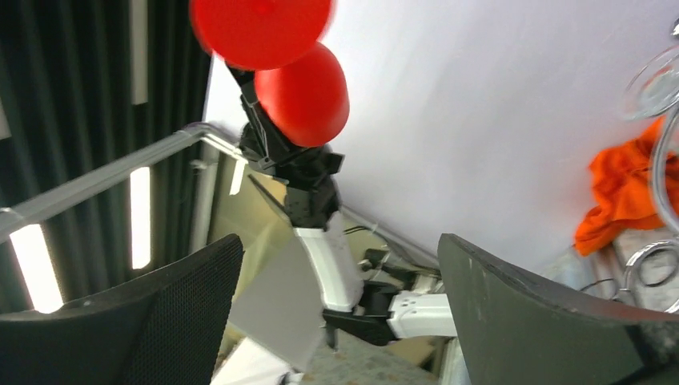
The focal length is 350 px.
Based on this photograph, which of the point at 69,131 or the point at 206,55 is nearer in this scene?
the point at 69,131

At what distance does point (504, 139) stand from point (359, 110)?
0.301 m

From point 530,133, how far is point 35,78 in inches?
78.81

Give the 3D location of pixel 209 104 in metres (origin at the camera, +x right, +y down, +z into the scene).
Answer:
(-0.357, -0.246, 0.924)

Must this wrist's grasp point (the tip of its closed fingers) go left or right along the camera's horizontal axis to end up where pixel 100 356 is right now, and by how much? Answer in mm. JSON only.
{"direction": "left", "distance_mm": 44}

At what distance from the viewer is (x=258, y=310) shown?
2310 millimetres

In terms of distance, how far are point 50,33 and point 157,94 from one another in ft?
2.357

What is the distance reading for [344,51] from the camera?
0.713 meters

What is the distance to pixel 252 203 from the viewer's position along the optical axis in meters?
3.305

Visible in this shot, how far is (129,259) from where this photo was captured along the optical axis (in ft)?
9.553

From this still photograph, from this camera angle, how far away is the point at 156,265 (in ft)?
11.191

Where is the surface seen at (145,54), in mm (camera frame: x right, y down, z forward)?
(-1154, -826, 2004)

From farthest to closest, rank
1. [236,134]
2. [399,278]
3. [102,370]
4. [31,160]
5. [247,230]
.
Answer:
[247,230] → [31,160] → [236,134] → [399,278] → [102,370]

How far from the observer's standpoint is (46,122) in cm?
169.0

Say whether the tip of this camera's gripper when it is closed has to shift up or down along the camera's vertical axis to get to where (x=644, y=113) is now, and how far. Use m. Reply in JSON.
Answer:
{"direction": "up", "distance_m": 0.076}

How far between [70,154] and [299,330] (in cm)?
170.0

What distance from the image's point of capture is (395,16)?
642 millimetres

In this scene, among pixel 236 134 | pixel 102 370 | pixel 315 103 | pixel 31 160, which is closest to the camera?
pixel 102 370

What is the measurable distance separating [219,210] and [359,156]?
3.030 m

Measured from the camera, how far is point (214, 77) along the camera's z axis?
2.881 feet

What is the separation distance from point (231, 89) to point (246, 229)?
2801 mm

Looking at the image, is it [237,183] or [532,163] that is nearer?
[532,163]

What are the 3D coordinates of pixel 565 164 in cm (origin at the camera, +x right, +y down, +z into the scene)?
(42.0, -6.0, 64.7)

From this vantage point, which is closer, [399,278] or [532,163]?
[532,163]

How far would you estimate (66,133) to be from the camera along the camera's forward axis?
1837mm

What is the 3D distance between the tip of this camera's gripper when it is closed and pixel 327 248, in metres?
0.367

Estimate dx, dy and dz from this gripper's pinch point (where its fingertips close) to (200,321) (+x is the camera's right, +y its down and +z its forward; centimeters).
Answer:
(-4.3, 2.0, -4.3)
